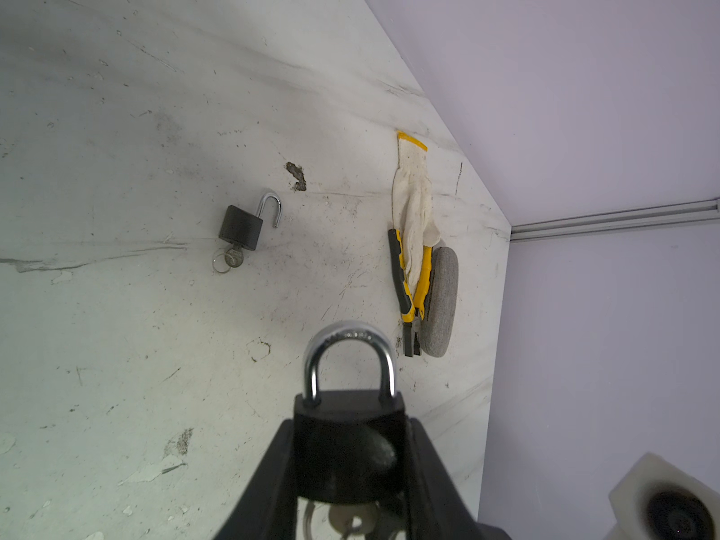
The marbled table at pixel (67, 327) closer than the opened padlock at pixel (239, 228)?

yes

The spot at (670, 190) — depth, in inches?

23.0 in

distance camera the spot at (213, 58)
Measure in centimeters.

26.2 cm

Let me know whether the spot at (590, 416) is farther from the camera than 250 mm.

yes

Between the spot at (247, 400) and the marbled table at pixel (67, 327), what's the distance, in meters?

0.141 m

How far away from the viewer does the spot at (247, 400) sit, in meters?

0.274 m

